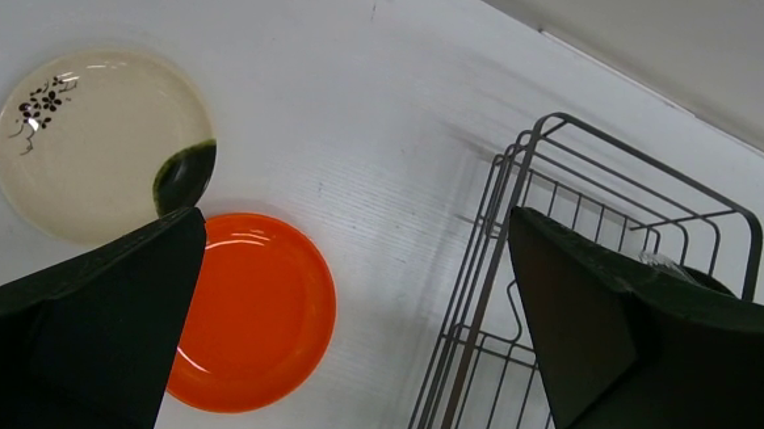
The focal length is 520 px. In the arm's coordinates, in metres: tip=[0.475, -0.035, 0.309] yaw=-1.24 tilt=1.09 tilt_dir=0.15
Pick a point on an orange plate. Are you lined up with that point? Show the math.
Orange plate: at (259, 326)
Going straight down, the gripper lands at: (248, 239)
Gap right in the picture ~ 0.011 m
Gap up in the picture ~ -0.069 m
Picture right, in the arm's axes = (cos(yaw), sin(yaw)) = (cos(-1.24), sin(-1.24)) = (0.325, -0.946)
Picture up, in the arm's axes = (-sin(yaw), cos(yaw)) = (0.946, 0.325)
Move = gap right * picture right + gap up * picture up = 0.011 * (0.325, -0.946) + (-0.069) * (0.946, 0.325) = (-0.062, -0.033) m
Target = tip + move = (0.475, -0.035) + (-0.062, -0.033) = (0.413, -0.068) m
Length of the move = sqrt((-0.062)**2 + (-0.033)**2) = 0.070 m
Lined up (within 0.02 m)? 0.070 >= 0.02, so no
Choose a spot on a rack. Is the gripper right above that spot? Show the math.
Rack: at (481, 413)
Going straight down, the gripper lands at: (248, 239)
Gap right in the picture ~ 0.213 m
Gap up in the picture ~ -0.158 m
Picture right, in the arm's axes = (cos(yaw), sin(yaw)) = (cos(-1.24), sin(-1.24)) = (0.325, -0.946)
Picture up, in the arm's axes = (-sin(yaw), cos(yaw)) = (0.946, 0.325)
Move = gap right * picture right + gap up * picture up = 0.213 * (0.325, -0.946) + (-0.158) * (0.946, 0.325) = (-0.080, -0.253) m
Target = tip + move = (0.475, -0.035) + (-0.080, -0.253) = (0.395, -0.288) m
Length of the move = sqrt((-0.080)**2 + (-0.253)**2) = 0.265 m
Lined up (within 0.02 m)? 0.265 >= 0.02, so no
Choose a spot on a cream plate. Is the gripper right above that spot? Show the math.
Cream plate: at (104, 147)
Going straight down, the gripper lands at: (248, 239)
Gap right in the picture ~ -0.111 m
Gap up in the picture ~ 0.069 m
Picture right, in the arm's axes = (cos(yaw), sin(yaw)) = (cos(-1.24), sin(-1.24)) = (0.325, -0.946)
Picture up, in the arm's axes = (-sin(yaw), cos(yaw)) = (0.946, 0.325)
Move = gap right * picture right + gap up * picture up = -0.111 * (0.325, -0.946) + 0.069 * (0.946, 0.325) = (0.029, 0.127) m
Target = tip + move = (0.475, -0.035) + (0.029, 0.127) = (0.504, 0.092) m
Length of the move = sqrt(0.029**2 + 0.127**2) = 0.130 m
Lined up (within 0.02 m)? 0.130 >= 0.02, so no
